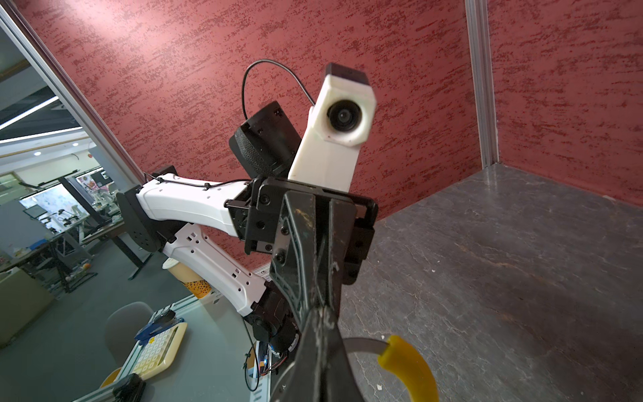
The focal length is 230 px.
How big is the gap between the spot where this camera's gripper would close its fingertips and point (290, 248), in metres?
0.069

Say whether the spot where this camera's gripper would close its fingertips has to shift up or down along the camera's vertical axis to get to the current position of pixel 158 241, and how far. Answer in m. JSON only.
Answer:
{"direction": "down", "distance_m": 0.024}

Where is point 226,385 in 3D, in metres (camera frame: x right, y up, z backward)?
(-0.200, -0.390, -0.494)

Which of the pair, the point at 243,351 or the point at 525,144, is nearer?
the point at 243,351

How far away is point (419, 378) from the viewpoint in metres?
0.108

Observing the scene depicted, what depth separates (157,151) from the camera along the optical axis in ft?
2.059

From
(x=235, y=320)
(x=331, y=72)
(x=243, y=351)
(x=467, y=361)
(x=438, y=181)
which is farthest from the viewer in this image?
(x=438, y=181)

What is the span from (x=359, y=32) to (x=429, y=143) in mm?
377

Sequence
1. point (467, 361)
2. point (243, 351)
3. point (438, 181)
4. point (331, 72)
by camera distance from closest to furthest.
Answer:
point (331, 72)
point (467, 361)
point (243, 351)
point (438, 181)

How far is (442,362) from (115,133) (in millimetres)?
877

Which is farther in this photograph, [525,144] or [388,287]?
[525,144]

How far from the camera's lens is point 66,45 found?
52.0 cm

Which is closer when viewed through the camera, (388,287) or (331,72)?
(331,72)

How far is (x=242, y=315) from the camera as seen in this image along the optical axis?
1.393ft

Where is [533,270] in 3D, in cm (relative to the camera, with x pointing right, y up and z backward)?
(41.0, -13.4, -42.7)

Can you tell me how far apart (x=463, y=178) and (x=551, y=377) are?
601 millimetres

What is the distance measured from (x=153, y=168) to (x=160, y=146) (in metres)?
0.067

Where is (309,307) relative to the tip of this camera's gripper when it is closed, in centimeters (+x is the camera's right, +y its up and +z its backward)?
(-0.2, 0.3, -0.7)

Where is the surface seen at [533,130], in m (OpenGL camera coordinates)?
(0.577, 0.160, -0.602)

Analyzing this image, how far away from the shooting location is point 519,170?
66.8cm

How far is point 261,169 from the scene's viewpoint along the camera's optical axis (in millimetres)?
245

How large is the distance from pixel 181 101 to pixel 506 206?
2.878ft

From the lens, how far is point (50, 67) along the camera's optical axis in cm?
51.4

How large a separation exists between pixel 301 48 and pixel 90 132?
1.872 ft

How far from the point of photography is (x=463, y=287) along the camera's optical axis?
45.6 cm

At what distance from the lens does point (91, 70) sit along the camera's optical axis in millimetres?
543

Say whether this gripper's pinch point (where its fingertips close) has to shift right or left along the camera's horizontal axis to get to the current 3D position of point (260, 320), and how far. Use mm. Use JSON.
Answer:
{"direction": "left", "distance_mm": 107}
